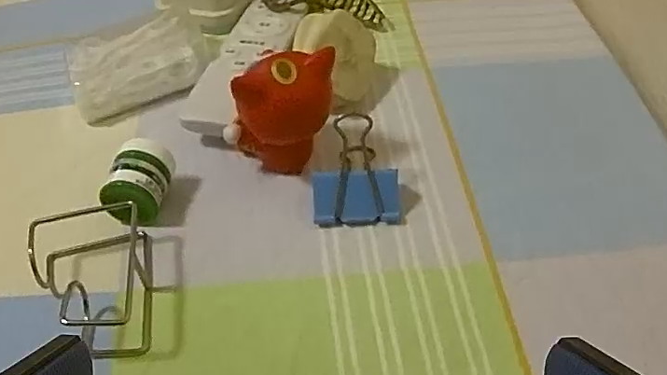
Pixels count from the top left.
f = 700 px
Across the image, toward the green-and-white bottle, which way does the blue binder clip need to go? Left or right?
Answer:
left
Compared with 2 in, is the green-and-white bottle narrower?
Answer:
yes
